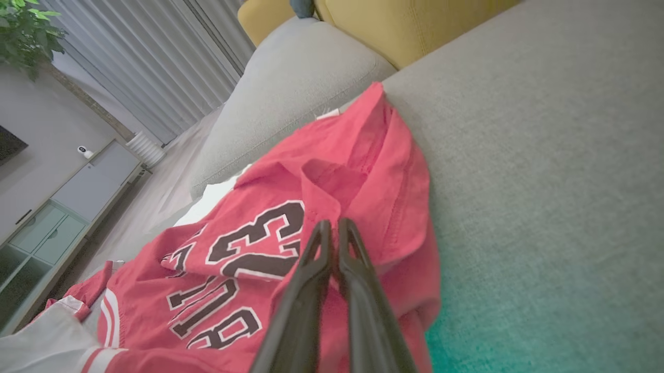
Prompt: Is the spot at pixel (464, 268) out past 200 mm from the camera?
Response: No.

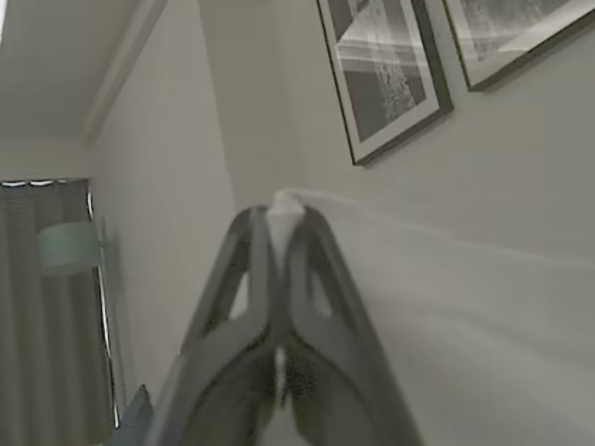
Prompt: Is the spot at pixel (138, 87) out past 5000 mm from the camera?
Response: No.

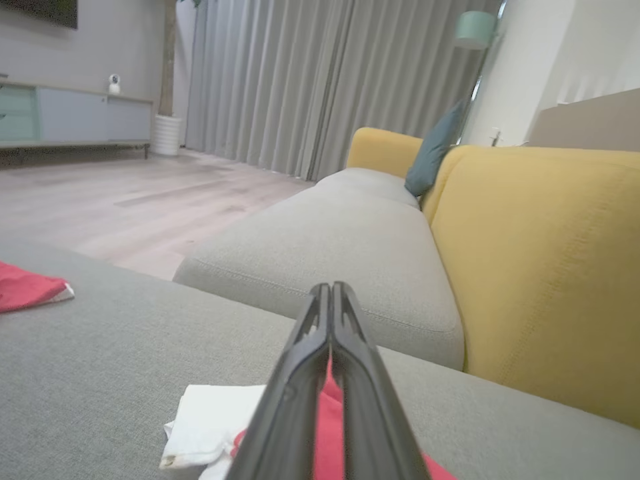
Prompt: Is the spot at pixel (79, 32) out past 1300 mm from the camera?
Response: Yes.

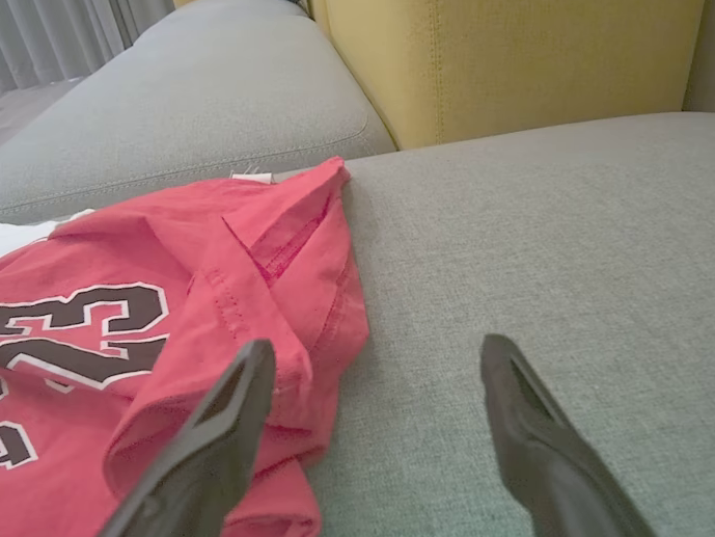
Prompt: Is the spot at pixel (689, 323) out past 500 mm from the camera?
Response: No.

